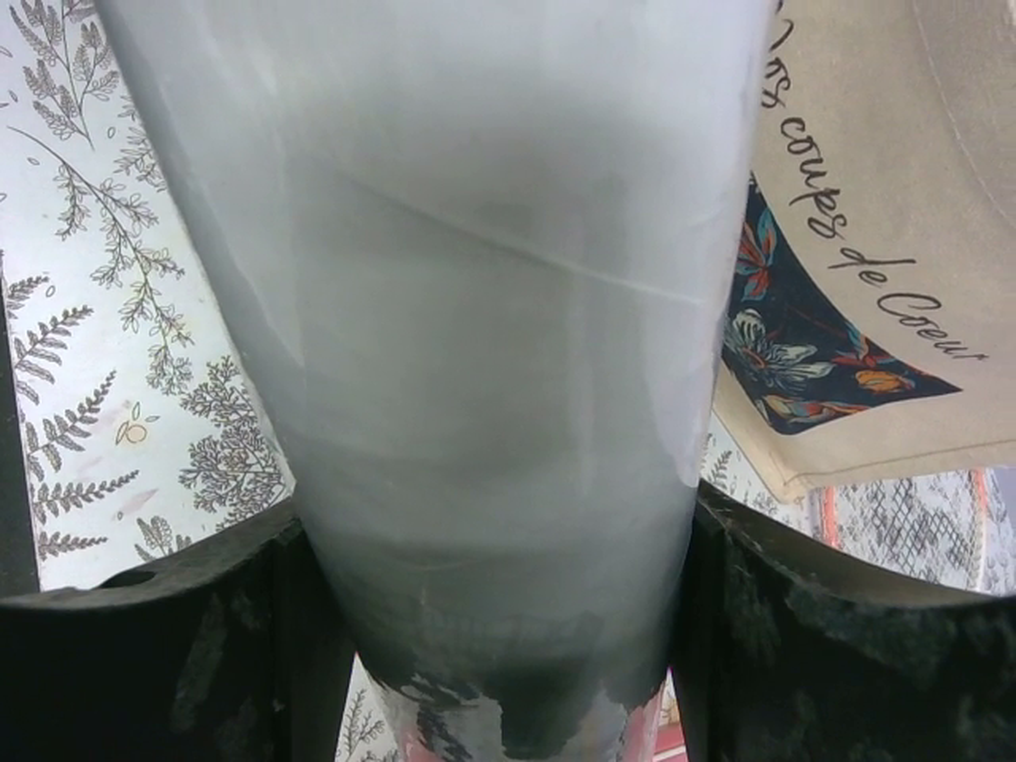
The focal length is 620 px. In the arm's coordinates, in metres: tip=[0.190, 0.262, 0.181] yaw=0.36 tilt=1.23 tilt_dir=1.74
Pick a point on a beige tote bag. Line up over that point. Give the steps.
Beige tote bag: at (869, 340)
Where the gripper would land: (347, 526)
Offset right in the image ≈ 0.192 m
Offset up in the image ≈ 0.075 m
Image right, in the arm's axes = (cos(yaw), sin(yaw)) = (cos(0.36), sin(0.36)) = (0.936, 0.352)
Image up, in the arm's axes = (-sin(yaw), cos(yaw)) = (-0.352, 0.936)
Move = offset right · image right + offset up · image up = 0.192 · (0.936, 0.352) + 0.075 · (-0.352, 0.936) = (0.153, 0.138) m
Target = tip + move = (0.190, 0.262) + (0.153, 0.138) = (0.343, 0.400) m
Distance to move = √(0.153² + 0.138²) = 0.206 m
Lined up to begin with (within 0.02 m)? 0.206 ≥ 0.02, so no
